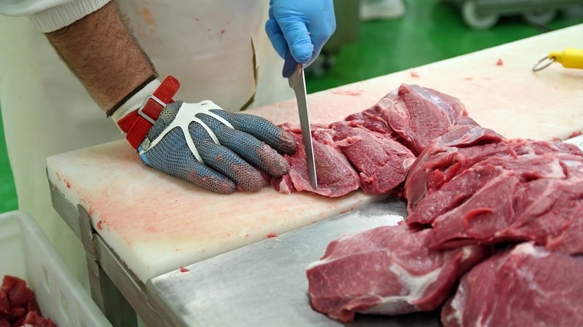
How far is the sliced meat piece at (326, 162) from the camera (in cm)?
88.5
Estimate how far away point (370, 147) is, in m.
0.915
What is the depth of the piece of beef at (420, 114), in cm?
94.5
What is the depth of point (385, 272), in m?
0.721
